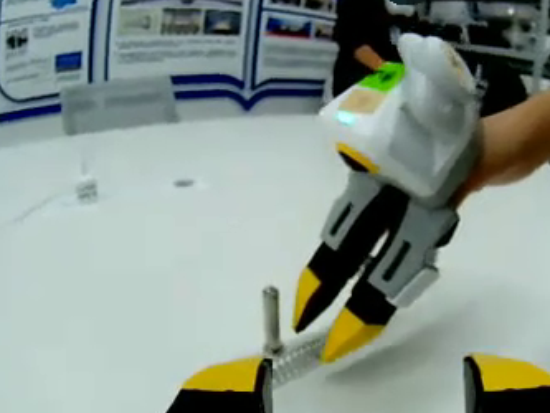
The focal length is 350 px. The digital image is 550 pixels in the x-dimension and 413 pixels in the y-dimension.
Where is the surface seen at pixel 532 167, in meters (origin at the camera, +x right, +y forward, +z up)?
(0.165, 0.181, 0.025)

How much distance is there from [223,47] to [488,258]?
2.171m

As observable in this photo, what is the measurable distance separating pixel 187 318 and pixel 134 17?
2092 millimetres

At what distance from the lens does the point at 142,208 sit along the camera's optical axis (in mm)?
486

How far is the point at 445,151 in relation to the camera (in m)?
0.152

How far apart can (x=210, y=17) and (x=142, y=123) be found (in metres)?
1.272

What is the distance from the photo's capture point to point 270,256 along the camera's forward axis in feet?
1.258

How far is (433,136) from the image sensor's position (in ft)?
0.486

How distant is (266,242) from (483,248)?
0.906ft

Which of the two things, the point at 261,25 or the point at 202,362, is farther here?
the point at 261,25

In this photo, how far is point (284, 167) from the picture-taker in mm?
683

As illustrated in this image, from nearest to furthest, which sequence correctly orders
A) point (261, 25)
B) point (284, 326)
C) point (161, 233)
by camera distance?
point (284, 326), point (161, 233), point (261, 25)

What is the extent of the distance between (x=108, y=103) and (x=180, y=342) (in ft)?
3.293

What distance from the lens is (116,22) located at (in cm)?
174.6

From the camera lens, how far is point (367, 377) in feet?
0.747

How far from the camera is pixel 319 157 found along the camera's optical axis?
76.4 centimetres

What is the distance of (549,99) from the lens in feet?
0.547

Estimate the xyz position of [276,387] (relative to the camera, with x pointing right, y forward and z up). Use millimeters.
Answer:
(-5, 223, -126)

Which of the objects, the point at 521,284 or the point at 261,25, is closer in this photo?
the point at 521,284

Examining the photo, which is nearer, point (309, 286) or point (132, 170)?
point (309, 286)

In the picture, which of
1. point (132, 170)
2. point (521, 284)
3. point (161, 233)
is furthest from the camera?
point (132, 170)

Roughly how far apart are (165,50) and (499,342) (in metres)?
2.229

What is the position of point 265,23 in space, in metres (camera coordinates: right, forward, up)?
(-0.124, 2.176, 1.236)
